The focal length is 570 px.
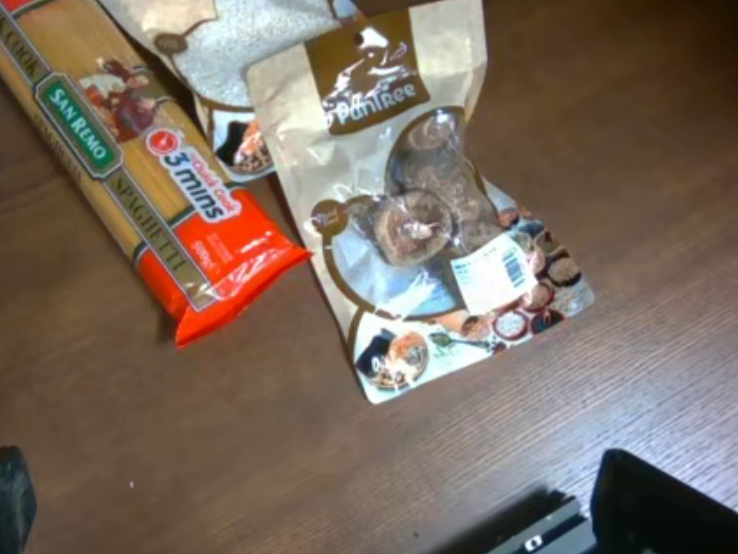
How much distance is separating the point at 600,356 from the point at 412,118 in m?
0.198

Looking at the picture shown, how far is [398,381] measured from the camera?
36.2 centimetres

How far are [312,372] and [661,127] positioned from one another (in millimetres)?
313

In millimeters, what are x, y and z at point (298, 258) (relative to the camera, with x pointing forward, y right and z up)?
(353, -44, 12)

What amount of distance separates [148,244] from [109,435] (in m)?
0.118

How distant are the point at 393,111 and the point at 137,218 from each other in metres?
0.175

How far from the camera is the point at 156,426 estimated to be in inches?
13.24

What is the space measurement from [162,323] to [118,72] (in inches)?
6.50

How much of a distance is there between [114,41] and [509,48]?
0.932 ft

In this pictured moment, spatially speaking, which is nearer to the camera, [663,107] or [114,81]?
[114,81]

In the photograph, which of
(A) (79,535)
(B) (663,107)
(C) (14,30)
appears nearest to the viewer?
(A) (79,535)

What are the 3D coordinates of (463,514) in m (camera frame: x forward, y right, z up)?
(0.353, 0.056, -0.144)

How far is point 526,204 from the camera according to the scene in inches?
16.03

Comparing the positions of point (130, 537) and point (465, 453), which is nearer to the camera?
point (130, 537)

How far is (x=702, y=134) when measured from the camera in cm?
44.1

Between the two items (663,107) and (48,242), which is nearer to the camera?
(48,242)

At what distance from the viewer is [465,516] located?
352mm

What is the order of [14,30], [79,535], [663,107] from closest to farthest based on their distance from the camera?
[79,535] → [14,30] → [663,107]

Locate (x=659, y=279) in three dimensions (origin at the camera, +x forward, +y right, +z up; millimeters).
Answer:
(408, 197, -2)

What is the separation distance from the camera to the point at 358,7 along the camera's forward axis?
0.419 metres

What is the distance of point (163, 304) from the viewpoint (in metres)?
0.337

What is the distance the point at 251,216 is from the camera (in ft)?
1.132

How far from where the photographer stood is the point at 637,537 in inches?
3.40
